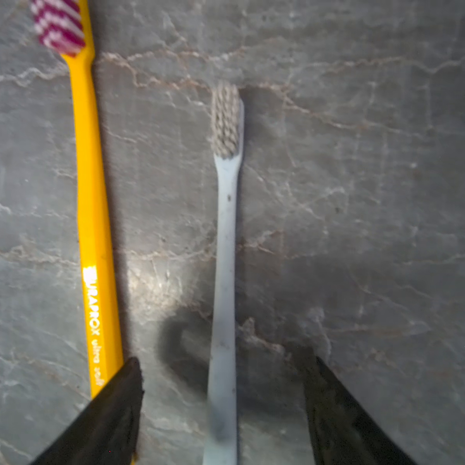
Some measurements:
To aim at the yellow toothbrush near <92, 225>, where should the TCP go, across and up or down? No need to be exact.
5 cm left; 4 cm up
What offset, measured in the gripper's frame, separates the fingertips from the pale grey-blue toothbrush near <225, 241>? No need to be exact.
0 cm right; 4 cm up; 2 cm forward
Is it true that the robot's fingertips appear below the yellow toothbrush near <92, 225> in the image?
yes
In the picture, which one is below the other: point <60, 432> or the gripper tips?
point <60, 432>
